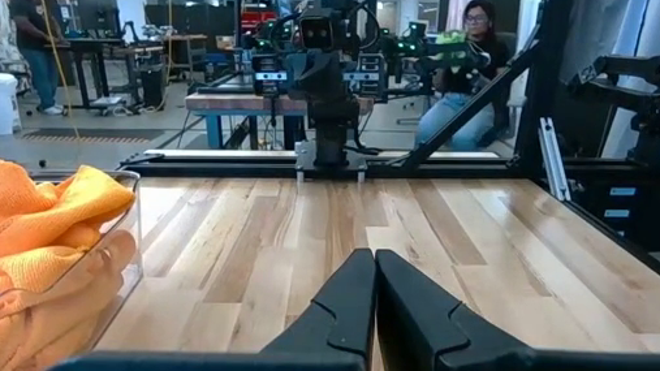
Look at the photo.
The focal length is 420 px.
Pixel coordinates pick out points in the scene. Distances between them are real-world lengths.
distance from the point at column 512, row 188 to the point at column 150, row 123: 16 feet
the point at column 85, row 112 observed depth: 17 feet
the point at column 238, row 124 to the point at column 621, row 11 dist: 7 feet
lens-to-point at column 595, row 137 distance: 9 feet
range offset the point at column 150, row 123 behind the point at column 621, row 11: 8 feet
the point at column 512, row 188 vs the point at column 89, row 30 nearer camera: The point at column 512, row 188
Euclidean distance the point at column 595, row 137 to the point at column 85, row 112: 17 feet
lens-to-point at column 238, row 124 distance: 7 feet
